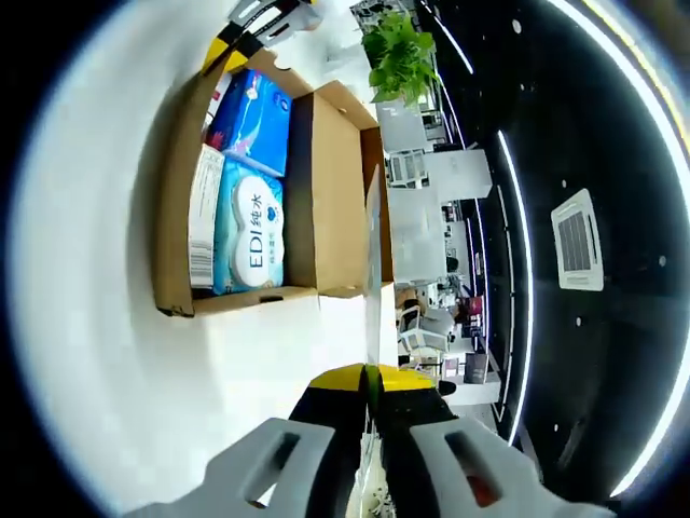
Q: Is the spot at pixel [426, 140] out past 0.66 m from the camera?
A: Yep.
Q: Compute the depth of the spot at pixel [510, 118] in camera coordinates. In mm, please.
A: About 2600 mm from the camera.
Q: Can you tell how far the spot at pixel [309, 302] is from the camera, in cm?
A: It's roughly 39.2 cm from the lens.
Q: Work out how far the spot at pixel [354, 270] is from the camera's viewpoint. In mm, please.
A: I'd estimate 337 mm.
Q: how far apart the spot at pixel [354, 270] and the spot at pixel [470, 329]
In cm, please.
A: roughly 318.5 cm
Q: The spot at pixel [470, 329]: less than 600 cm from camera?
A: Yep.
